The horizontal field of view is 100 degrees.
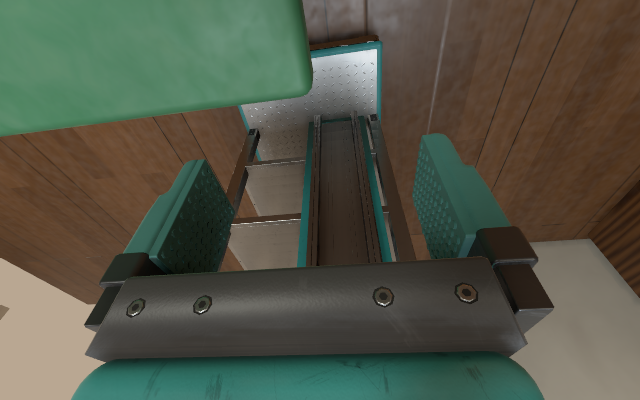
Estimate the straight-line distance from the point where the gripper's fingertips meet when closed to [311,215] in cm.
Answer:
56.4

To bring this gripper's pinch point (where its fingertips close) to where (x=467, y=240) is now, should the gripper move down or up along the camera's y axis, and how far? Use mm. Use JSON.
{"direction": "down", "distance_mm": 22}

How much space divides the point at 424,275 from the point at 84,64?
1.162 feet

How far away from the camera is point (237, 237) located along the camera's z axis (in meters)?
0.801

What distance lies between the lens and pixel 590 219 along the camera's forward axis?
1.718m

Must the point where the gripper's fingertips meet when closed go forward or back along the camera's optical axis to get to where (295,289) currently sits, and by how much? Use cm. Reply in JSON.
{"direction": "back", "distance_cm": 6.6}

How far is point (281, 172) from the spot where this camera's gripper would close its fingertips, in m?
0.840

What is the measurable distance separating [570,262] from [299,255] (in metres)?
2.055

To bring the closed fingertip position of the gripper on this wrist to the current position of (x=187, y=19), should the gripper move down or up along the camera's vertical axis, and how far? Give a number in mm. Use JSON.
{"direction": "up", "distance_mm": 146}

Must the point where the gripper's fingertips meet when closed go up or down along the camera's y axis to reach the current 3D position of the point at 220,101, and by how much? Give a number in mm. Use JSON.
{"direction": "up", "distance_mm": 95}

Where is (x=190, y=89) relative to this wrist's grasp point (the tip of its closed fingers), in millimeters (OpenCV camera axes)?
(-131, -104, 146)

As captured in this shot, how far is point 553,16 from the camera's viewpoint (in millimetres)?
937

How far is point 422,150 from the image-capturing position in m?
0.112

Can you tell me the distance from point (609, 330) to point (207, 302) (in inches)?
89.29

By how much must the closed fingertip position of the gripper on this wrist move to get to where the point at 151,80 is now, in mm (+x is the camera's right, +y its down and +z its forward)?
(-168, -110, 140)

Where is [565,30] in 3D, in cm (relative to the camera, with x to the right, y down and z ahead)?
(88.3, -61.0, 96.7)

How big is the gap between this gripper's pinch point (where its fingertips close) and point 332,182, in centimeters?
68.9

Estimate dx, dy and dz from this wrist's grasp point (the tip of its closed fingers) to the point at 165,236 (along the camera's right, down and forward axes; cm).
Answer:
(-5.1, 2.3, -3.8)

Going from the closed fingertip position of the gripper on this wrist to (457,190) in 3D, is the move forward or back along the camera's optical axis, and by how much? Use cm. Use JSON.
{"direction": "back", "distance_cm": 4.3}

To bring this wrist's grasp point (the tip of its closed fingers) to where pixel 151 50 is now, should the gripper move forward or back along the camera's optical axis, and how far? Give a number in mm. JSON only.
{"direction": "forward", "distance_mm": 120}
